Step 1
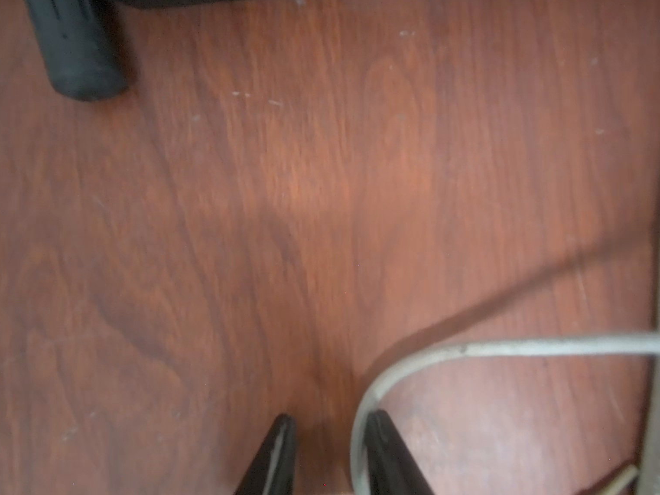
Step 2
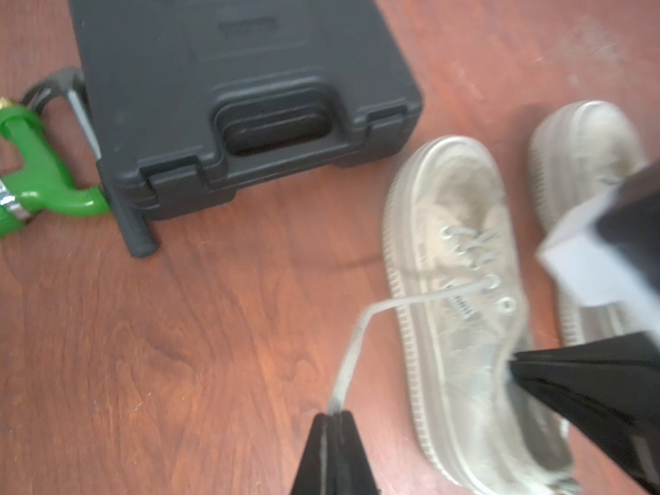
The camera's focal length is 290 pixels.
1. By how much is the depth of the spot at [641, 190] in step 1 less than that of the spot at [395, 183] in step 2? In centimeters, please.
14.9 cm
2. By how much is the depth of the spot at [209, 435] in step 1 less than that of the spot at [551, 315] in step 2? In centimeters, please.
16.1 cm
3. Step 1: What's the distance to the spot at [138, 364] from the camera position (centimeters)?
9.7 cm
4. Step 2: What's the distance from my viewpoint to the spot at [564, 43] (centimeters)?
37.2 cm
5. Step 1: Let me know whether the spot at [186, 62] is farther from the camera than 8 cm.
yep
